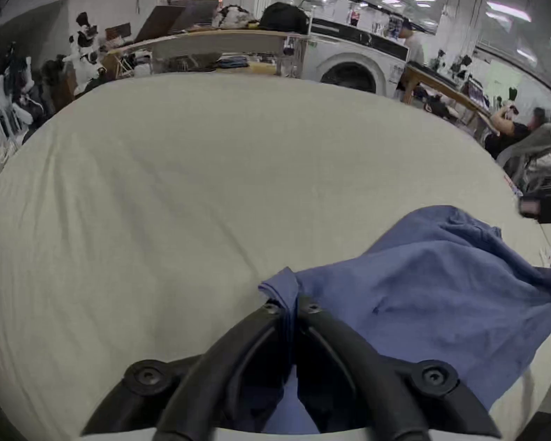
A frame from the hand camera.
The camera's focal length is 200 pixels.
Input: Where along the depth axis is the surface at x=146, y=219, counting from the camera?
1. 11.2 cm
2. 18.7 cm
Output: 2. 18.7 cm
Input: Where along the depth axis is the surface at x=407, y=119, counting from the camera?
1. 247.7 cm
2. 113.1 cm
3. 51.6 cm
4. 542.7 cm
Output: 3. 51.6 cm
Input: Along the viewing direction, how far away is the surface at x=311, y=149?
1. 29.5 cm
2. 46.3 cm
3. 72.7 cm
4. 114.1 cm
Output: 1. 29.5 cm
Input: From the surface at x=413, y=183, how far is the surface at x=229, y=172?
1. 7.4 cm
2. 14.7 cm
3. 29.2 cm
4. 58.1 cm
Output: 3. 29.2 cm
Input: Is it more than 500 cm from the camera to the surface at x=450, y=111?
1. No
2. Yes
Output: 1. No
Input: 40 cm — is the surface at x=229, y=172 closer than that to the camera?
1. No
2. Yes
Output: 2. Yes
